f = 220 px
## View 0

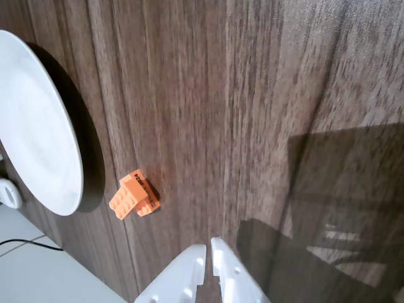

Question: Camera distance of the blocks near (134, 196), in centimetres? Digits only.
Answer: 15.2

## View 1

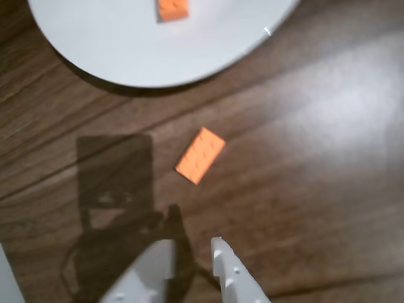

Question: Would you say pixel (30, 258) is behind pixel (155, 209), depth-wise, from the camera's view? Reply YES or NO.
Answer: YES.

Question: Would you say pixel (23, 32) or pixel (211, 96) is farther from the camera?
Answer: pixel (23, 32)

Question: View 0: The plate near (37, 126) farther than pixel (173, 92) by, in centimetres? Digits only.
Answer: 12.1

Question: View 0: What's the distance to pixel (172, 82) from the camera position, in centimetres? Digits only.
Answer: 12.6

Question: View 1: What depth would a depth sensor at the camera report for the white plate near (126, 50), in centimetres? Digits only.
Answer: 15.0

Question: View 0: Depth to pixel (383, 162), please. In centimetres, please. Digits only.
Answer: 8.0

